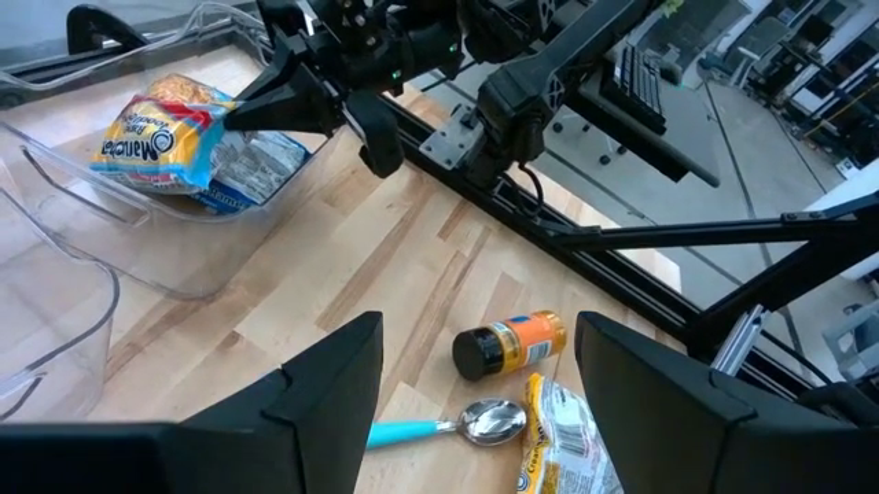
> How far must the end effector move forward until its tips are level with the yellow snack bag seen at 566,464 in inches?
6.4 in
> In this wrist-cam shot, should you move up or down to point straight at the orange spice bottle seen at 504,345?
down
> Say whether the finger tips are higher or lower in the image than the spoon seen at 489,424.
higher
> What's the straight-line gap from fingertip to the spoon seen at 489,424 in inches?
11.2 in
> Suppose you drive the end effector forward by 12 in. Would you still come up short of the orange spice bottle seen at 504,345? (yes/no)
no
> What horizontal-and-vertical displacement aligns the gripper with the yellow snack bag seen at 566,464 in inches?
right: 3.2 in and down: 8.3 in
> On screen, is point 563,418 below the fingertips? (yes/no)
yes
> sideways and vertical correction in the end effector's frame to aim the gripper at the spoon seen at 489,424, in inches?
right: 1.1 in and down: 8.0 in
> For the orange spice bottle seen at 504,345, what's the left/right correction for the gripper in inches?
right: 1.7 in
